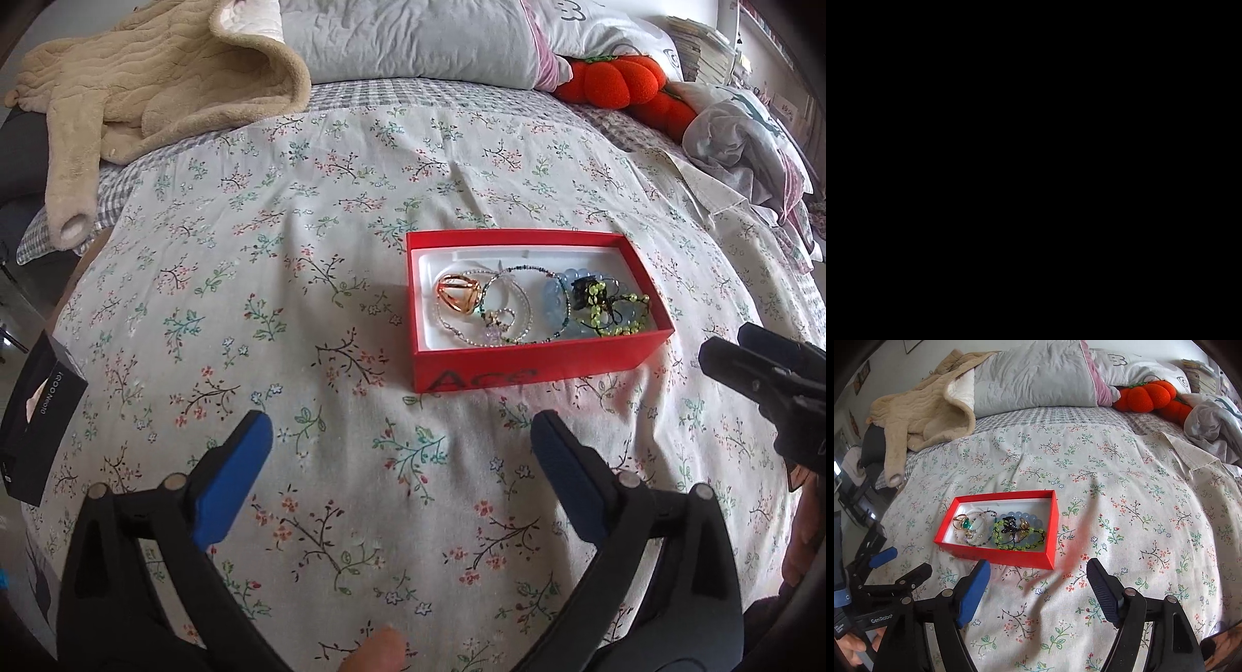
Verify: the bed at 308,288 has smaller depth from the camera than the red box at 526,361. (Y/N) N
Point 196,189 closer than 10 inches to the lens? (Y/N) N
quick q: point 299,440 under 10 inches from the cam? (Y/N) Y
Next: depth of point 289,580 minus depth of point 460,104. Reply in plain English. That's about -11.1 inches.
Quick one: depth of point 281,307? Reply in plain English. 9.4 inches, roughly.
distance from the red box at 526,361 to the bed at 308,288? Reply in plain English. Close to 6.4 inches.
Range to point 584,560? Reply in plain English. The camera is 4.7 inches from point 584,560.
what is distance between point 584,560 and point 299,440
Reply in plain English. Approximately 7.5 inches.
